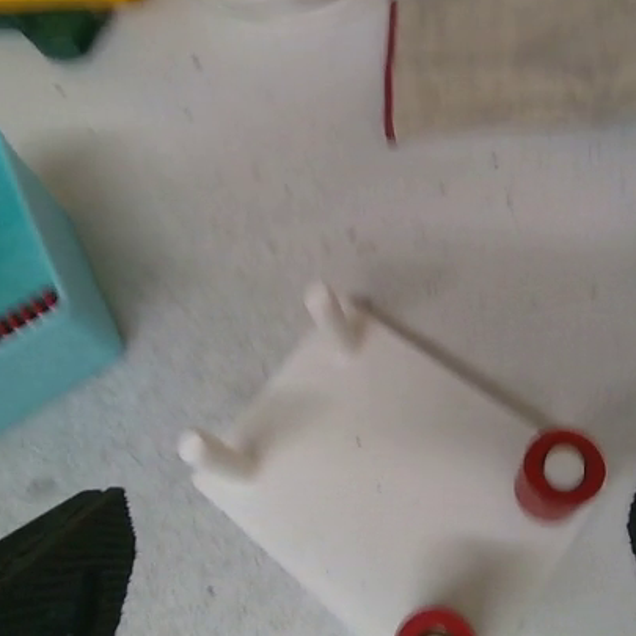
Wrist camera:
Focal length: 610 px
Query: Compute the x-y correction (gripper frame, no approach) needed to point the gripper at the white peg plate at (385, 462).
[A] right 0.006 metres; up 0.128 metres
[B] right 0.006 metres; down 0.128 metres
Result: B
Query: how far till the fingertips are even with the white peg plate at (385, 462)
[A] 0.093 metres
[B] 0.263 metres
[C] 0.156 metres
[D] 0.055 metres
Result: C
